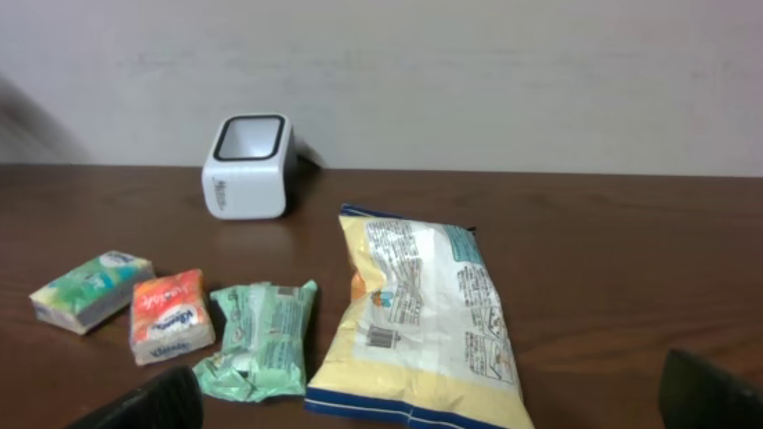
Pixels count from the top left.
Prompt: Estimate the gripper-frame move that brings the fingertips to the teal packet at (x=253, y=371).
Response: 0.104 metres left / 0.120 metres down / 0.144 metres forward

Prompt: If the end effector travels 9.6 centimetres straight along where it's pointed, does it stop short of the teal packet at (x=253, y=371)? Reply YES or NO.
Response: YES

